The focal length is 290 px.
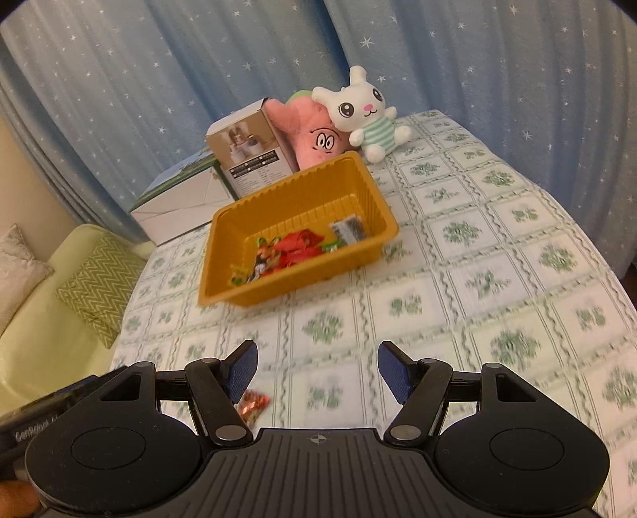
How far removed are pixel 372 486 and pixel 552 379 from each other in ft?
0.886

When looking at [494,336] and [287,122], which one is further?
[287,122]

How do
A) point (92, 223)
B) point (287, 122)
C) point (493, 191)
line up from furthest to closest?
point (92, 223) → point (287, 122) → point (493, 191)

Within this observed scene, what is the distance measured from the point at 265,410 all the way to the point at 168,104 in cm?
94.2

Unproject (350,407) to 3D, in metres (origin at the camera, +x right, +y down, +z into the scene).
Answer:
(0.032, 0.131, 0.275)

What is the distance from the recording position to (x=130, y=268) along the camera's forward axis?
1167 millimetres

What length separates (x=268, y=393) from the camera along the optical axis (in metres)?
0.321

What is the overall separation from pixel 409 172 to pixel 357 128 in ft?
0.428

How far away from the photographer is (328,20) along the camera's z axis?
0.509m

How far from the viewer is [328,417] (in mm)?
275

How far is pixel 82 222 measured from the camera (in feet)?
4.176

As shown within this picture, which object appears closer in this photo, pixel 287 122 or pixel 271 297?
pixel 271 297

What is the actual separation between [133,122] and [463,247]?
1.125m

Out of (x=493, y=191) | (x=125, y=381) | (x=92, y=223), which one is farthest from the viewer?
(x=92, y=223)

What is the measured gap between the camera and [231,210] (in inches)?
19.63

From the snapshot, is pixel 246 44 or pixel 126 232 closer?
pixel 246 44

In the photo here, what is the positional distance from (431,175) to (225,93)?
687 millimetres

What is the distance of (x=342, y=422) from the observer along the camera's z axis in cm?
26.7

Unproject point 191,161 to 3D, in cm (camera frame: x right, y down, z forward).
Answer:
(-31.5, -28.5, 65.8)

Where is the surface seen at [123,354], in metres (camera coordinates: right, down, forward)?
(-0.372, 0.150, 0.470)

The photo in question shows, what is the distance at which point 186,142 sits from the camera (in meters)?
0.876

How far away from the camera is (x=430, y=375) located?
82 mm

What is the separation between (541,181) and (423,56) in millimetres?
521
